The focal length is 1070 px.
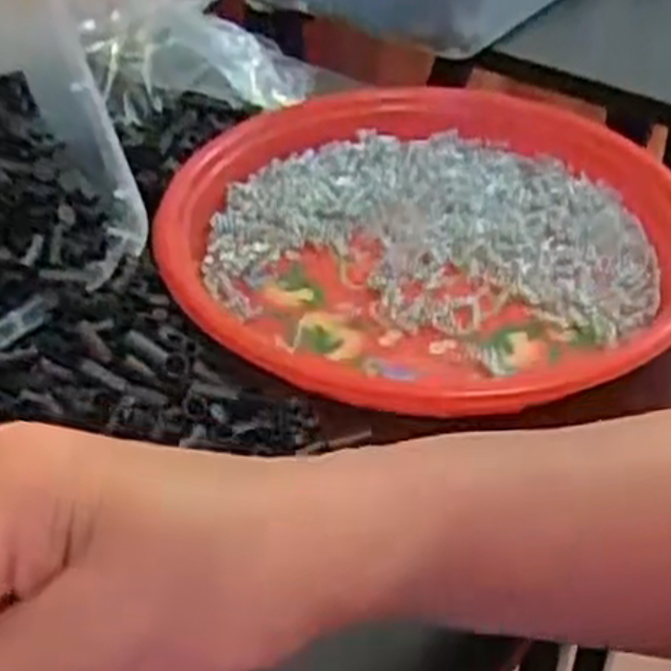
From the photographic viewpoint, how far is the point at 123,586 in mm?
221

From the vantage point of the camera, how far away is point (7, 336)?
41.4cm

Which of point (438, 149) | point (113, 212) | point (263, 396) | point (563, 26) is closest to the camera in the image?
point (263, 396)

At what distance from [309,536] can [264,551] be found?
0.012m

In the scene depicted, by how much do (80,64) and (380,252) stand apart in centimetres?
14.7

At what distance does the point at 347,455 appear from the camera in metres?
0.275

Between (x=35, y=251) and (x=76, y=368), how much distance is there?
0.050 metres

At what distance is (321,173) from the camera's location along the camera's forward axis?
20.97 inches

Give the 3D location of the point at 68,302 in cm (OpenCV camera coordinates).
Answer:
(-10.2, -1.2, 42.3)

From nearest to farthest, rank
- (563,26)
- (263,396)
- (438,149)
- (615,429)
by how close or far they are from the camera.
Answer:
(615,429), (263,396), (438,149), (563,26)

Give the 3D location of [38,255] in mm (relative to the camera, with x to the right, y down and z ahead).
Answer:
(-112, -30, 422)

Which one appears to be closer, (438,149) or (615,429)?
(615,429)

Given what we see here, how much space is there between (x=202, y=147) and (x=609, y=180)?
200mm

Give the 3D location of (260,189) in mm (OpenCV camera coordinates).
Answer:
(-35, -70, 522)

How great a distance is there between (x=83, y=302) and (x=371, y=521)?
0.209m

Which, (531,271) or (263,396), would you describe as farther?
(531,271)

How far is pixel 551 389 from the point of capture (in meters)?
0.392

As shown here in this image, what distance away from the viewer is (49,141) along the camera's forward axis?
0.439 metres

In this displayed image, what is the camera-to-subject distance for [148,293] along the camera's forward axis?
1.433 ft

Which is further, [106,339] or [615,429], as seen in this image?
[106,339]

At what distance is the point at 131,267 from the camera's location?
1.444 ft

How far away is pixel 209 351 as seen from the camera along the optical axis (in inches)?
16.37

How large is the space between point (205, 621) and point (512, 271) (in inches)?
11.25
